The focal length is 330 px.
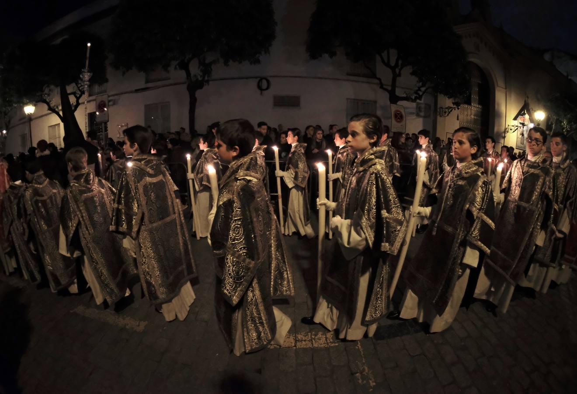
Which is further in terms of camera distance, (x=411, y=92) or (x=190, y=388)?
(x=411, y=92)

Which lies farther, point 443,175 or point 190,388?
point 443,175

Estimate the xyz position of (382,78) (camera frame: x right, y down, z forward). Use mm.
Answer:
(5387, -6787, 19000)

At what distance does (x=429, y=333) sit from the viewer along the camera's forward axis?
3.85 meters

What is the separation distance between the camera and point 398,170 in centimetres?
742

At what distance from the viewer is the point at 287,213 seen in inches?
298

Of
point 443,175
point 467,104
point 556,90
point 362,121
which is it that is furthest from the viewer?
point 556,90

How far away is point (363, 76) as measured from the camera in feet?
61.0

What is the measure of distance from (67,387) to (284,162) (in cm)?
705

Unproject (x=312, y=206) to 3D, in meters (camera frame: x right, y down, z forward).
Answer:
(0.70, 0.28, 9.57)

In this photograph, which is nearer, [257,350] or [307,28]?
[257,350]

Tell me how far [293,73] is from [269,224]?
1585 cm

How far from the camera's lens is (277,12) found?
56.3 feet

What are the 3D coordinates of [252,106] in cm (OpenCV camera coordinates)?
(-192, -483, 1770)

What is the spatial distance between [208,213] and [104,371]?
4097 millimetres

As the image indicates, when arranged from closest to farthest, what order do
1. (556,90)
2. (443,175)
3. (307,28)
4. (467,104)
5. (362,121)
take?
(362,121) < (443,175) < (307,28) < (467,104) < (556,90)

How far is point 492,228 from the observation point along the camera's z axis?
3.54 m

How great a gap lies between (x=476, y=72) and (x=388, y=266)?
2635 centimetres

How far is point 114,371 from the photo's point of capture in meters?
3.52

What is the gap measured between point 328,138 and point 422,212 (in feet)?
26.4

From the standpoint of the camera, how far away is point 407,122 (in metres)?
20.0

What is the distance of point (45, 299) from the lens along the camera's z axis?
17.4ft

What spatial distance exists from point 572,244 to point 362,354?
15.7 feet
